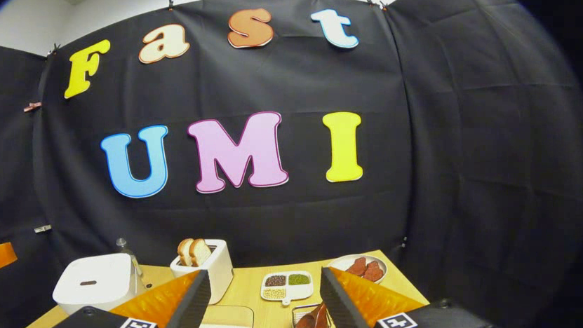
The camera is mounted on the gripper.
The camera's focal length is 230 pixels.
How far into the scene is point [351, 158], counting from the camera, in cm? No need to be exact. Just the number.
89

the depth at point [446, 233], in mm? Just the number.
750

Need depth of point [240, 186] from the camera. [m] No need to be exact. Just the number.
0.82

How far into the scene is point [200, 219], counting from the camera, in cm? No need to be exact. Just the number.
81

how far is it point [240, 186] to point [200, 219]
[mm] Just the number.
222

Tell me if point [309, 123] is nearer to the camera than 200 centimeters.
Yes.

